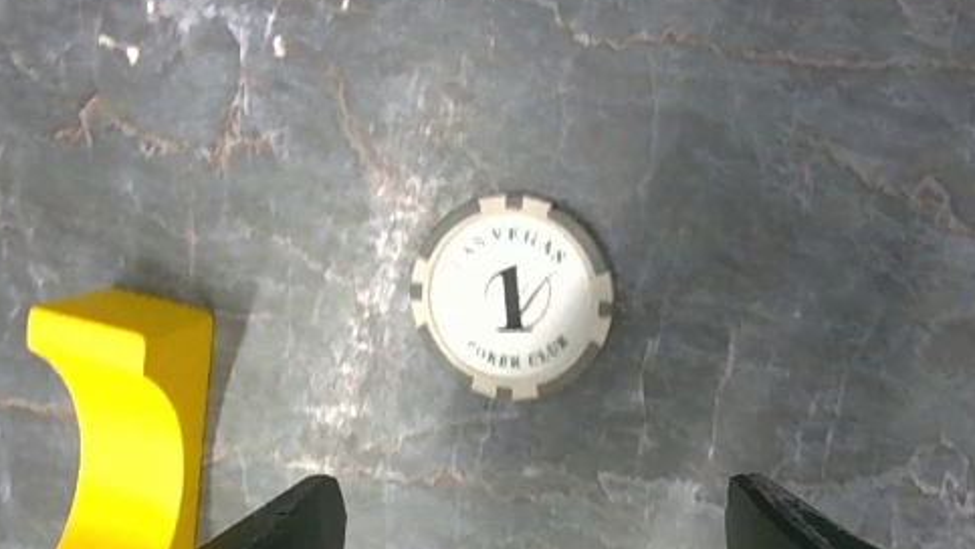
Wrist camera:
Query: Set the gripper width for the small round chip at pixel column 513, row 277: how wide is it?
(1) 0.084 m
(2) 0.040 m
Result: 2
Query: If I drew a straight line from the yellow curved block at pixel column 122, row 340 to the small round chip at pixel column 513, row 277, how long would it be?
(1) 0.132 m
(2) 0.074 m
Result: 2
